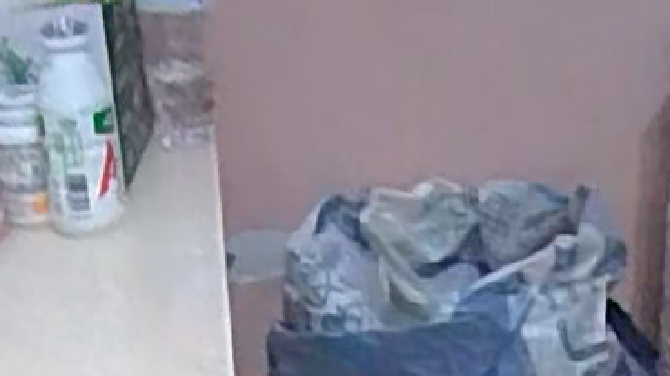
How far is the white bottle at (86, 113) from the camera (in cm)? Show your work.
Edges: (66, 16), (91, 233)
Real span ≈ 15.7 cm
Apparent span = √((91 − 66)² + (233 − 16)²) = 218 px
Focal length ≈ 1270 px
Depth = focal length × real span / apparent span = 1270 × 15.7 / 218 = 91.5 cm
